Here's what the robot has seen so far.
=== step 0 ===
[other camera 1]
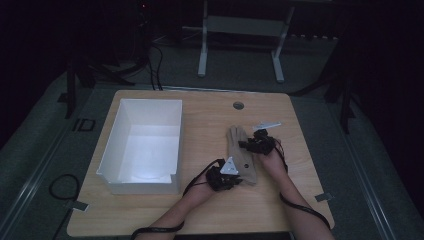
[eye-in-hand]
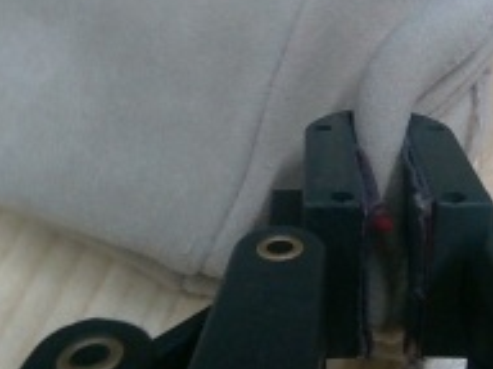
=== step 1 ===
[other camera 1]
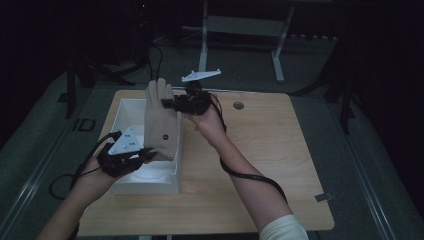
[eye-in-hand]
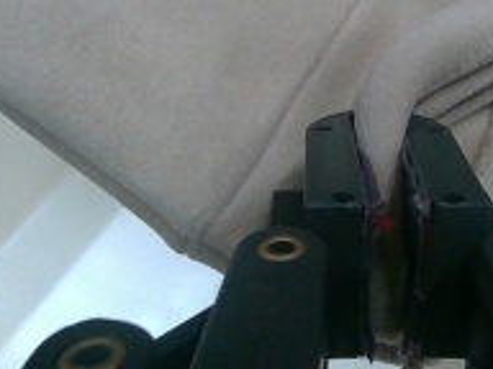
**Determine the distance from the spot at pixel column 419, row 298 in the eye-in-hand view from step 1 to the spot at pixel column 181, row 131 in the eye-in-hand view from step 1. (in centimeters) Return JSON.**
{"value_cm": 6.8}

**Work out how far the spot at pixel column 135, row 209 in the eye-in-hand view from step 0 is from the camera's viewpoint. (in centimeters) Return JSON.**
{"value_cm": 10.0}

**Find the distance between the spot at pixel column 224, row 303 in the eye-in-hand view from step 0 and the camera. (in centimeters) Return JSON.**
{"value_cm": 6.4}

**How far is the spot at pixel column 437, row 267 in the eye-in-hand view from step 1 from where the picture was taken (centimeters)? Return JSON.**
{"value_cm": 7.6}

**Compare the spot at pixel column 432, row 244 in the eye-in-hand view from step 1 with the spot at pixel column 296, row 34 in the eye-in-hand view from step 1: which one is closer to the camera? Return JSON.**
{"value": "spot at pixel column 432, row 244 in the eye-in-hand view from step 1"}

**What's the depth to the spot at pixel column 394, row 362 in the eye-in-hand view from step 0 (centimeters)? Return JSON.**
{"value_cm": 8.9}

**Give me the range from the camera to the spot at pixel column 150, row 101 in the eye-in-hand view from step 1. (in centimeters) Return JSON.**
{"value_cm": 12.9}

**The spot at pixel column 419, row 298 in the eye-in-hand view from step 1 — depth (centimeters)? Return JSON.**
{"value_cm": 7.8}

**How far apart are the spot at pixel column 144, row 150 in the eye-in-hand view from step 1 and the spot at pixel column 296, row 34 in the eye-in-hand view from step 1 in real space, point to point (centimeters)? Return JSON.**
{"value_cm": 4.5}

